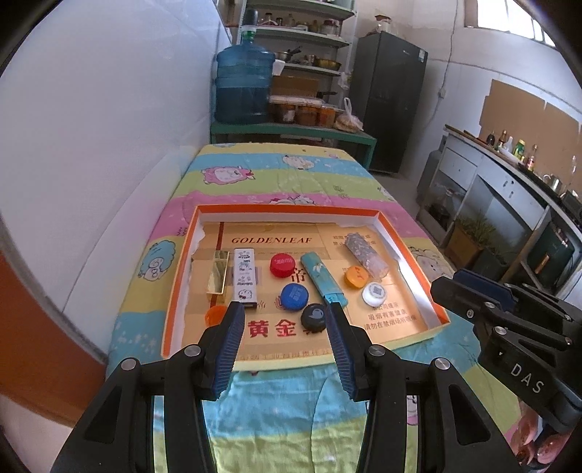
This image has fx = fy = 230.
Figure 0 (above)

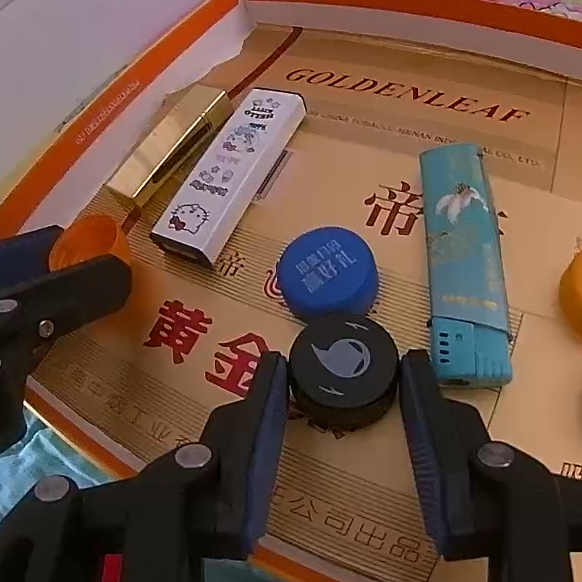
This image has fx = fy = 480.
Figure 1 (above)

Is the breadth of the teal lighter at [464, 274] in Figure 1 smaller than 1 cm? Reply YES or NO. NO.
